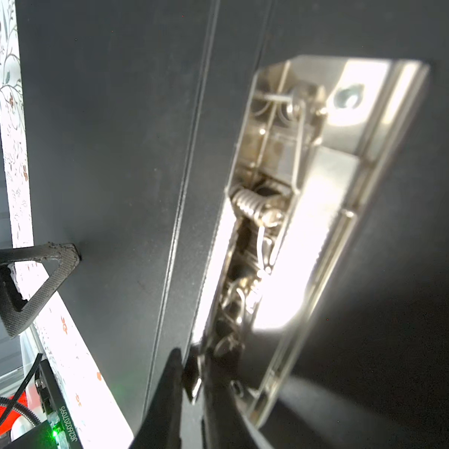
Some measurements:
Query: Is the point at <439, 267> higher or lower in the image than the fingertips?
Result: Higher.
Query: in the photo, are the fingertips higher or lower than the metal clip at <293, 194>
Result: Lower.
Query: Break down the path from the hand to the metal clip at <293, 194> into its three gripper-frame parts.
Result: 2.5cm to the right; 6.5cm up; 0.5cm back.
